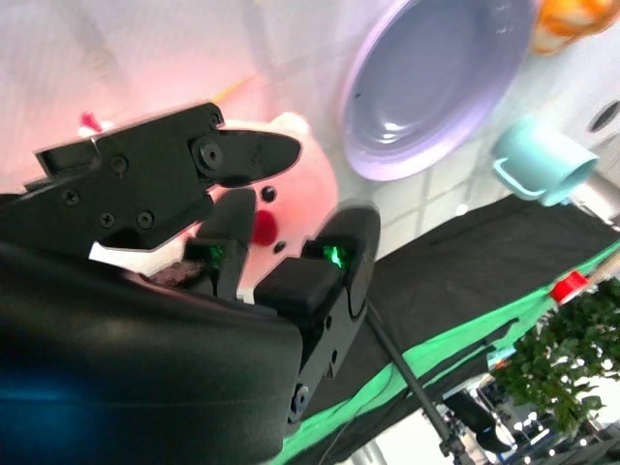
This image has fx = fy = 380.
> I'm trying to figure out if pixel x=591, y=121 or pixel x=56, y=62 is closer to the camera. Which? Return JSON.
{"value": "pixel x=56, y=62"}
> Camera-wise, pixel x=541, y=380 or the plate located at x=436, y=87, which is closer? Return JSON.
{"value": "plate located at x=436, y=87"}
> I'm checking: pixel x=551, y=267 further than 38 cm from the camera? Return JSON.
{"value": true}
> how far away is pixel x=515, y=168 from the camera in this shot
Give it in cm. Return JSON.
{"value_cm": 45.5}
> How much more remote from the camera is pixel x=411, y=185 than pixel x=368, y=152, in cm? Return JSON.
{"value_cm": 10.3}
